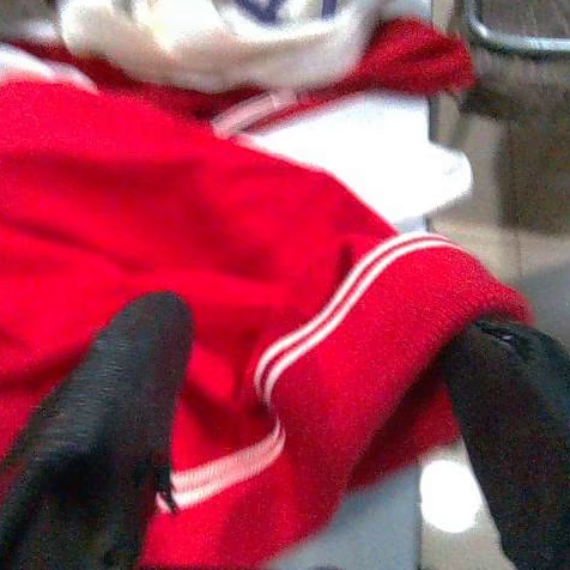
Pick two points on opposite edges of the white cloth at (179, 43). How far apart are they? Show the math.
Real size ≈ 15.4 cm
Endpoints: (66, 43), (367, 43)
Size in the image = 367 - 66 = 301 px
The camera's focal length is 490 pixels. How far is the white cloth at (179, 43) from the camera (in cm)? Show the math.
Depth = focal length · real size / size in the image = 490 · 15.4 / 301 = 25.1 cm
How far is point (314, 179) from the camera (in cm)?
19.1
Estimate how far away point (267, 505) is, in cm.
14.0
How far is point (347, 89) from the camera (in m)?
0.25
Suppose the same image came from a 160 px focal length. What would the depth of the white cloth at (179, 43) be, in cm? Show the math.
Depth = focal length · real size / size in the image = 160 · 15.4 / 301 = 8.2 cm
